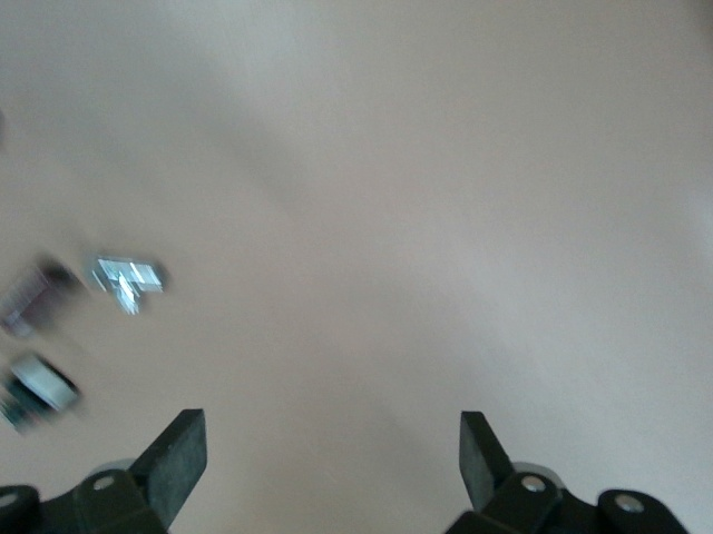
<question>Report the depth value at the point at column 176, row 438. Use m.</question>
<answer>The point at column 176, row 438 sits about 0.127 m away.</answer>
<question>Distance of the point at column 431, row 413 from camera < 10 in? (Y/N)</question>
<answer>N</answer>
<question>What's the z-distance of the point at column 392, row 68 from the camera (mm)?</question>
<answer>It's about 334 mm away.</answer>
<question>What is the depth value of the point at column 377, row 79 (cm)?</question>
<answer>33.6 cm.</answer>
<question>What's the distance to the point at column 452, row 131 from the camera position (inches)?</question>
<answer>Close to 13.7 in.</answer>
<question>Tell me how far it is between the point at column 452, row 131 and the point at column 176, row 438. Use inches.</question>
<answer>Around 11.9 in, point to point.</answer>
